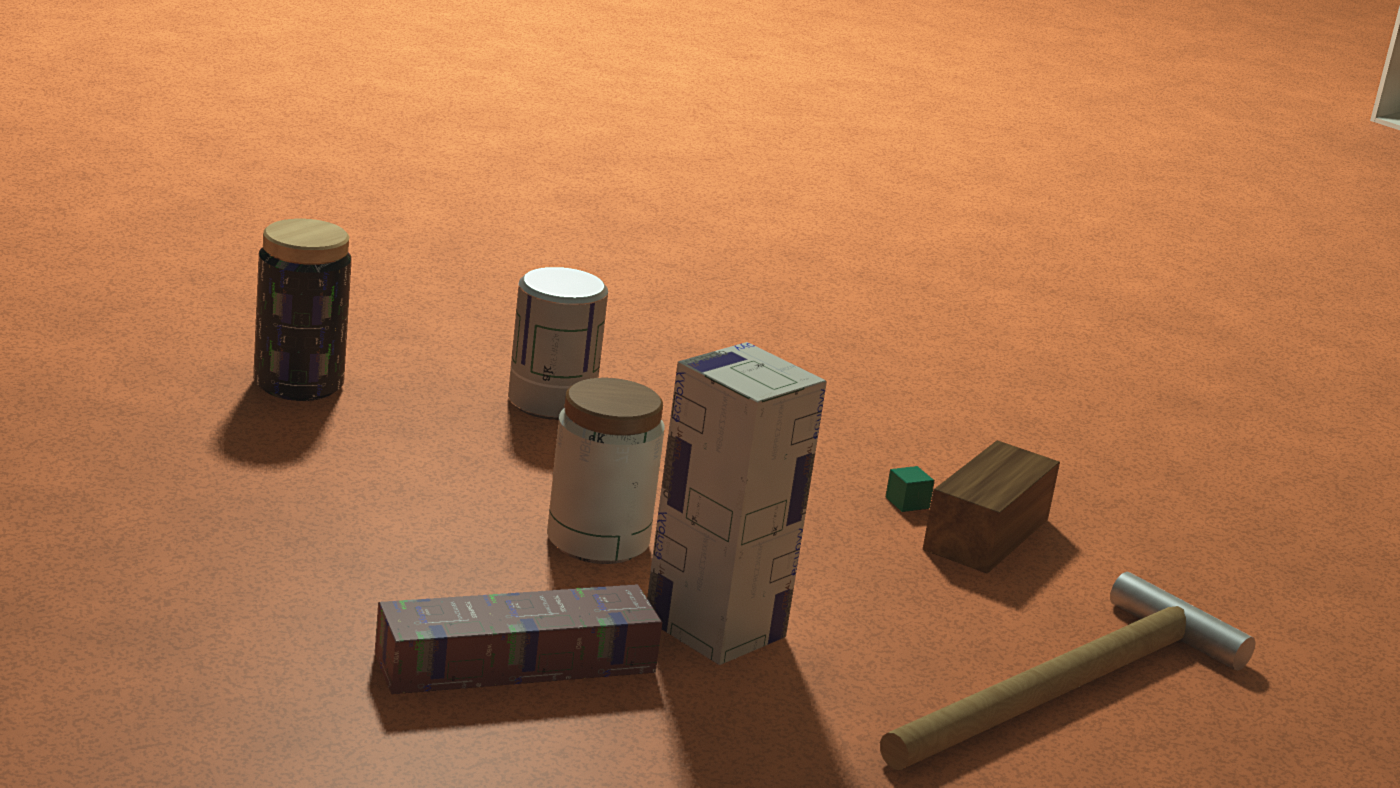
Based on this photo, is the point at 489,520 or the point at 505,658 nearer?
the point at 505,658

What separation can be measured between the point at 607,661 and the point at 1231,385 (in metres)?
0.860

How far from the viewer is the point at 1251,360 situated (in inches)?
83.75

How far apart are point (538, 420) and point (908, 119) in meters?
1.102

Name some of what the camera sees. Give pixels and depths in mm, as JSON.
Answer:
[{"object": "block", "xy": [909, 488], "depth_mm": 1718}, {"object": "jar", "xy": [606, 470], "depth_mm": 1549}]

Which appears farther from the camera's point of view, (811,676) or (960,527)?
(960,527)

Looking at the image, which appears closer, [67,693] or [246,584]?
[67,693]

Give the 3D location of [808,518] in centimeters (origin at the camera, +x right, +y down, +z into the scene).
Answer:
(8.5, 9.7, 169.5)

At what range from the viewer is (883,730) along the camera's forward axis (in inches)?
56.15

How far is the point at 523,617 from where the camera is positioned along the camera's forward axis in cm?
142.3

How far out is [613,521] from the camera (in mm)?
1567

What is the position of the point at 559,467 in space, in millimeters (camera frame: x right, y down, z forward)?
(-102, 53, 1571)

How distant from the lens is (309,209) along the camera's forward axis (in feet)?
7.185

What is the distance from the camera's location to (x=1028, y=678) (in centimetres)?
146.0

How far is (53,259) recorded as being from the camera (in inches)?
78.25

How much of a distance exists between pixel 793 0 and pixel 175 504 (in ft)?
6.190

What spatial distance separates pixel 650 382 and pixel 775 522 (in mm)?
459

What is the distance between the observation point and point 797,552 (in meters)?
1.492
